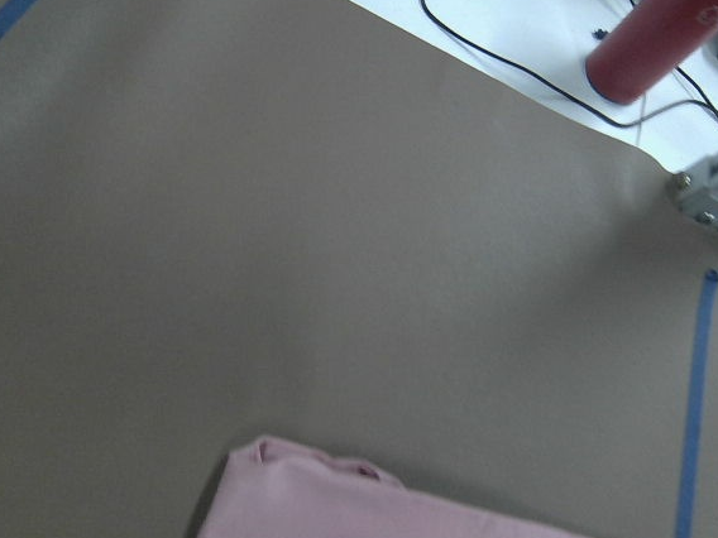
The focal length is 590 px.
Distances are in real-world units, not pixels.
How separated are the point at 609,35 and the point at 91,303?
0.50 m

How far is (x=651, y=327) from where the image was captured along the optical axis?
1.069 feet

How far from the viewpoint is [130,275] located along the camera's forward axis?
248mm

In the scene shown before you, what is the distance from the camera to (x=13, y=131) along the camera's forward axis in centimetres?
25.6

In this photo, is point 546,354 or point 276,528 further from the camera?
point 546,354

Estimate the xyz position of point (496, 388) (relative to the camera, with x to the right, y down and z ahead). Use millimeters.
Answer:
(66, 58, 281)

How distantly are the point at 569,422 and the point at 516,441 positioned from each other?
0.03 meters

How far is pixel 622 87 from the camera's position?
0.53m

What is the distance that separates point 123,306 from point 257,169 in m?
0.09

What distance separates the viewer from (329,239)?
0.28 metres

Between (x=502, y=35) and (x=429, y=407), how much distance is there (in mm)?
394

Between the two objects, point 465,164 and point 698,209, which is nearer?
point 465,164

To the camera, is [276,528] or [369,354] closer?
[276,528]

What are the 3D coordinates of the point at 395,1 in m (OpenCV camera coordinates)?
(0.031, -0.228, 0.505)

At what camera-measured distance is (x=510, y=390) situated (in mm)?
283

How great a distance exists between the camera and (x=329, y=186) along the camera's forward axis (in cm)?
29.5

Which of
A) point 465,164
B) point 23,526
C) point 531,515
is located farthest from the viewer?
point 465,164

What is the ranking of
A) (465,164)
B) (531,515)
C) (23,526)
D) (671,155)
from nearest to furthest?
(23,526) < (531,515) < (465,164) < (671,155)

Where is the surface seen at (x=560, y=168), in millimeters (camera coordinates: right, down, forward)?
(120, -60, 349)

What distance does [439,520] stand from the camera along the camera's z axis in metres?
0.25

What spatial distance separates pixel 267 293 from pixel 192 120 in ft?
0.31

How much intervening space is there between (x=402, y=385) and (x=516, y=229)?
115 millimetres

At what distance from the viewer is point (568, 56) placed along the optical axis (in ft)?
1.81
